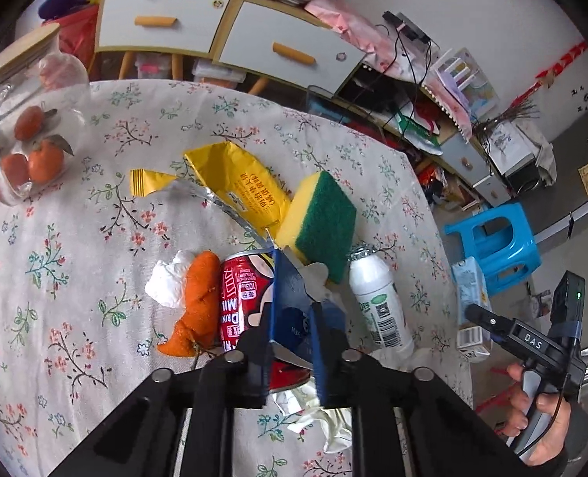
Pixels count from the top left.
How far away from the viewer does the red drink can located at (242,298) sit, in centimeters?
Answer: Depth: 13.4 centimeters.
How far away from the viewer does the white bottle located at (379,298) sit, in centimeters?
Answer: Depth: 17.9 centimeters.
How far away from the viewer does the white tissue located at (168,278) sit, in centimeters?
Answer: Depth: 13.3 centimeters.
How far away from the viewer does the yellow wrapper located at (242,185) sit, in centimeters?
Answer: Depth: 20.1 centimeters.
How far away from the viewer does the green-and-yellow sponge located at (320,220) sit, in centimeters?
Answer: Depth: 18.6 centimeters.
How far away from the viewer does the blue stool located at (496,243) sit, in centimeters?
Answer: Depth: 97.9 centimeters.
